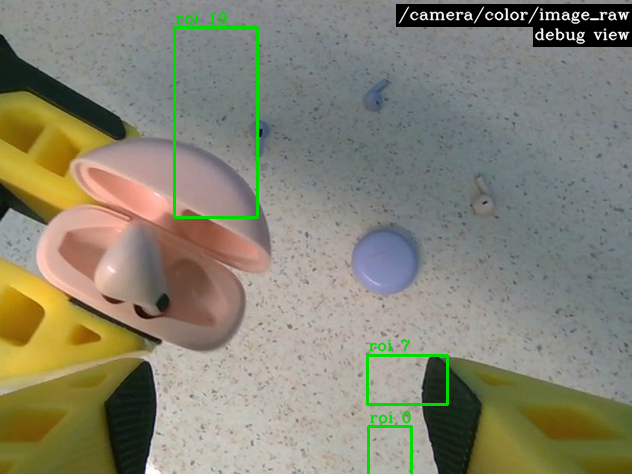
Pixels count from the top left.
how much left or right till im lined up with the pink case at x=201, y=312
Left 19 mm.
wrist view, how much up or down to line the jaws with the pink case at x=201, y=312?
Up 8 mm.
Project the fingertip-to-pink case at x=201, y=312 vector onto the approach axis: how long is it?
Around 11 mm.
